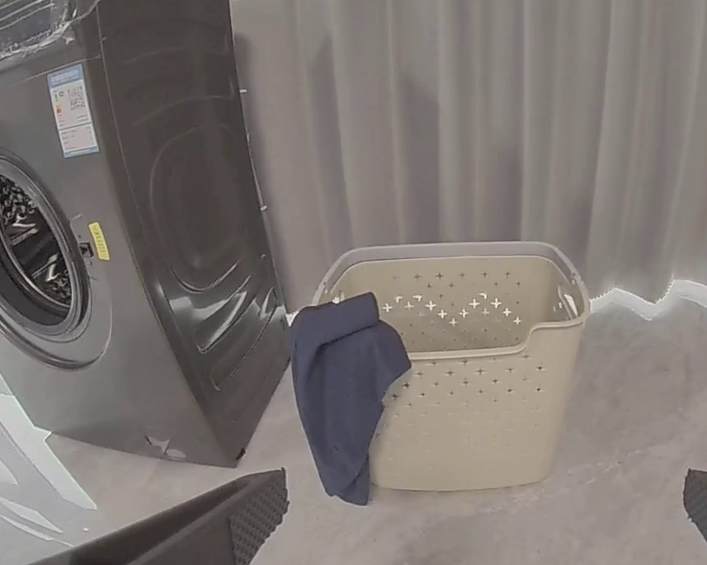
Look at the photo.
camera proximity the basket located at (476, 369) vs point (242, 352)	the basket located at (476, 369)
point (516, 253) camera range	0.702 metres
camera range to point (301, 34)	0.949 metres
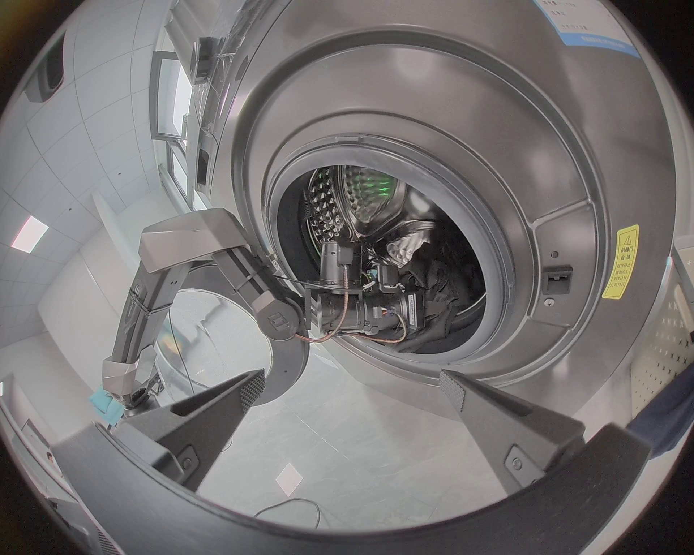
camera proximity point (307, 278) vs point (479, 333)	point (479, 333)
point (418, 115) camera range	0.083 metres
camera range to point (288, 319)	0.218 metres
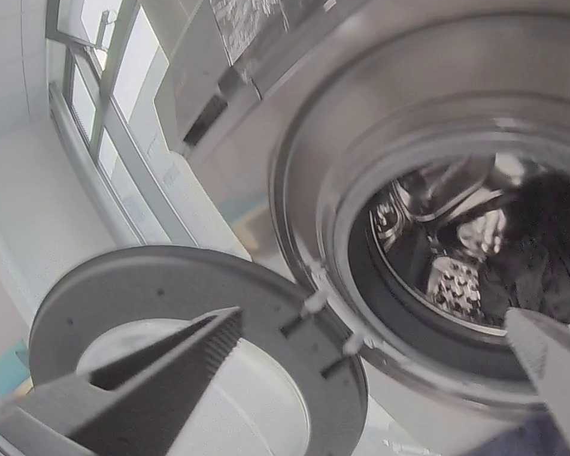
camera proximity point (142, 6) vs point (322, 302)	point (322, 302)
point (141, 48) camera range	1.830 metres
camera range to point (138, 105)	2.229 metres
